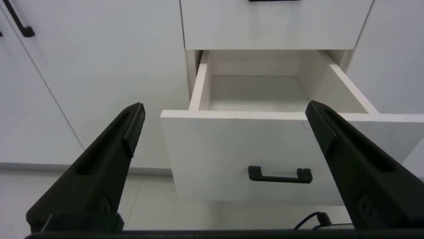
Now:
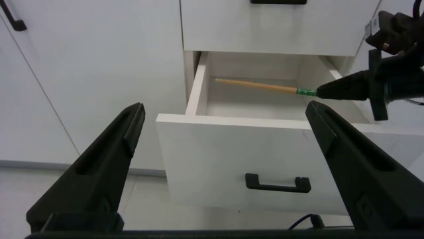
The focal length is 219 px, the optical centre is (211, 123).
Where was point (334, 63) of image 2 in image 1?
[333, 57]
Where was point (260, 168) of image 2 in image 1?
[261, 161]
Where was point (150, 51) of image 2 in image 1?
[153, 52]
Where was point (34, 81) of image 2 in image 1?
[42, 85]
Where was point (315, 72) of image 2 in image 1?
[315, 66]
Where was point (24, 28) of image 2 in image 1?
[33, 34]
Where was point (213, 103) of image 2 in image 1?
[216, 101]
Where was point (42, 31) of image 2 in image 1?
[49, 36]
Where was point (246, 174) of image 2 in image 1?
[249, 167]
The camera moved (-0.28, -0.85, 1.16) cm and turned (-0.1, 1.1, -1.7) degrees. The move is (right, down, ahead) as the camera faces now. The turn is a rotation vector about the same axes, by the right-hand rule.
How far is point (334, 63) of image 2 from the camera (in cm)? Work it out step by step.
Same point in image 1: (333, 57)
Lens distortion: small
Corrected for the turn = (333, 57) rotated by (0.1, -1.1, 1.7) degrees = (329, 61)
Parallax in x = 329 − 334 = -5 px, too small to triangulate
Estimated depth ≈ 53.3 cm
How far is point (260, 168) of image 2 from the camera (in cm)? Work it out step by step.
Same point in image 1: (261, 161)
Lens distortion: small
Corrected for the turn = (261, 161) rotated by (0.1, -1.1, 1.7) degrees = (255, 162)
Parallax in y = 162 − 168 = -6 px, too small to triangulate
Estimated depth ≈ 32.9 cm
